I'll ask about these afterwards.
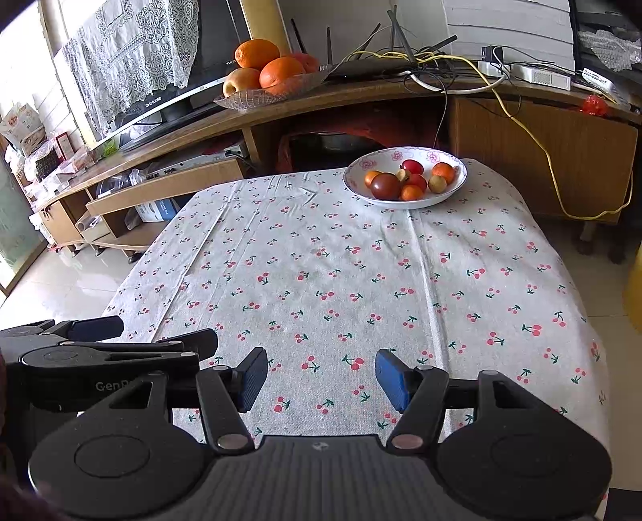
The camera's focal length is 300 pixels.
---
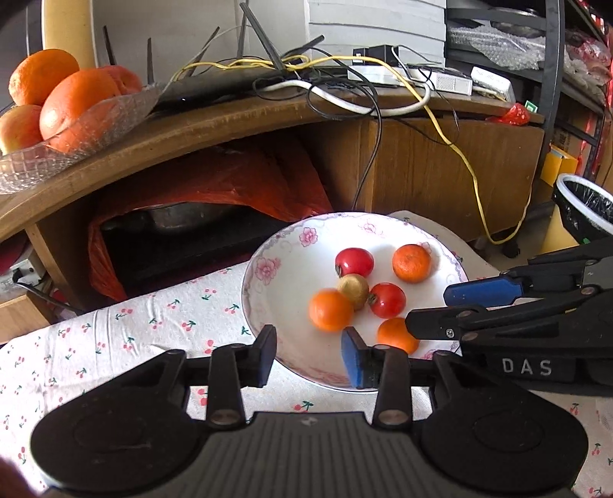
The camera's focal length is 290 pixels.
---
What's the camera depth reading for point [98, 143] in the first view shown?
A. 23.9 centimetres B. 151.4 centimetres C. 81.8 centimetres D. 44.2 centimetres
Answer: C
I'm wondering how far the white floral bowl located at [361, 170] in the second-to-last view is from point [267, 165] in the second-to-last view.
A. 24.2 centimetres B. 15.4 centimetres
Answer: A
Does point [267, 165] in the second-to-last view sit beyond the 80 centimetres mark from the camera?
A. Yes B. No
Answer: B
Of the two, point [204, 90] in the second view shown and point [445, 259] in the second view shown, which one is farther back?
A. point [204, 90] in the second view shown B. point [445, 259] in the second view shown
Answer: A
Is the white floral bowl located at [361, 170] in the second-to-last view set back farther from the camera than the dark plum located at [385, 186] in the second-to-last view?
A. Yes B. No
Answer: A
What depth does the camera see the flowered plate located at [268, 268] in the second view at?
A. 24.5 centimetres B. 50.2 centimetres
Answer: A
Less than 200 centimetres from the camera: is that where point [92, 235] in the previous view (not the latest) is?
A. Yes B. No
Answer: A
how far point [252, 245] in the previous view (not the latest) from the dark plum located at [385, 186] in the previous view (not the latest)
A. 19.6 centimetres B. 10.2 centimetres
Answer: A
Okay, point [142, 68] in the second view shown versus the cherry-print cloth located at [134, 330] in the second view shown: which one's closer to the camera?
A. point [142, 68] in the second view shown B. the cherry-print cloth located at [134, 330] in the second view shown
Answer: B
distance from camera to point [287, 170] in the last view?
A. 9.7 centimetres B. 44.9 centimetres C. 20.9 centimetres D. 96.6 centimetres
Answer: B
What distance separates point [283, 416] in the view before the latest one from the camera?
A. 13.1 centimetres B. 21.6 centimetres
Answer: B
